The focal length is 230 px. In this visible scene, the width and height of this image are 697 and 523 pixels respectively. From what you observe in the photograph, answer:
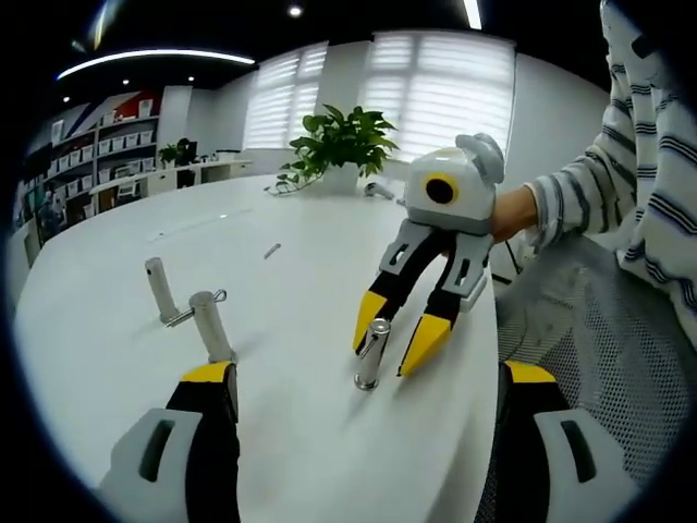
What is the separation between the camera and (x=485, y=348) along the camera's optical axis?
0.22 m

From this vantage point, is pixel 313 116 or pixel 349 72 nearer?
pixel 313 116

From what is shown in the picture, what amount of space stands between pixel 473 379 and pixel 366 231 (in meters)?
0.38

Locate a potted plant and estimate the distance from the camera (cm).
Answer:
(339, 143), 73.6 cm

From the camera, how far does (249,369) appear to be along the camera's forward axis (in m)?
0.16

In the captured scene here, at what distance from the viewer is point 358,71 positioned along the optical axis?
2069 millimetres

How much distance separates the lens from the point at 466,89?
1.69 meters

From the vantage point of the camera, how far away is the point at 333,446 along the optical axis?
11.5 cm

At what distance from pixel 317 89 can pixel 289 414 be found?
11.137 ft

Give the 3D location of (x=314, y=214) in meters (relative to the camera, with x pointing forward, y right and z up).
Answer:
(0.558, -0.125, 0.130)

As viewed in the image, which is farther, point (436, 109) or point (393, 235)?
point (436, 109)

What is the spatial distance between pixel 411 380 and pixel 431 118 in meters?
2.52

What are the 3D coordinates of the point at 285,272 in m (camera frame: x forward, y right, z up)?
(0.296, -0.104, -0.009)

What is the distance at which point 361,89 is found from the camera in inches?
85.10

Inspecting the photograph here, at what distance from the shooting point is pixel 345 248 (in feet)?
1.29

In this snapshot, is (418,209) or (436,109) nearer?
(418,209)

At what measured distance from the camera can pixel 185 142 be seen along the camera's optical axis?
2.23 m

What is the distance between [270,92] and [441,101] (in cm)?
268.5
